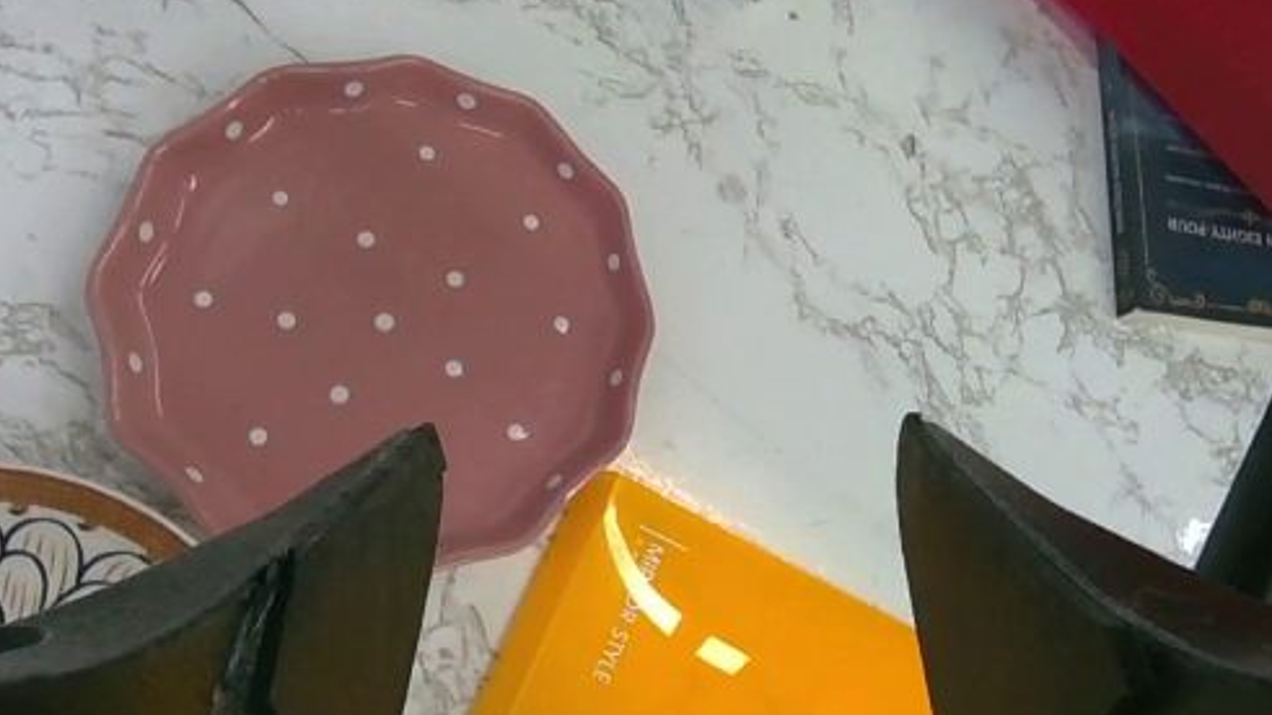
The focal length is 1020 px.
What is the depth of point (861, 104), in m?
0.48
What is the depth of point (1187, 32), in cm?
52.2
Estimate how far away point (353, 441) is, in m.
0.37
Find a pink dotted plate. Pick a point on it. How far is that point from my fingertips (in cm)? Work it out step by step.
Where the fingertips would meet: pixel (663, 446), depth ≈ 14.9 cm
Pink dotted plate: pixel (369, 249), depth ≈ 38.4 cm
Ahead = object depth - fingertip depth = 38.4 - 14.9 = 23.5 cm
Right of the fingertips ≈ -11.4 cm
Down from the fingertips ≈ -4.5 cm
Distance = sqrt(ahead^2 + right^2 + down^2) = sqrt(23.5^2 + (-11.4)^2 + (-4.5)^2) = 26.5 cm
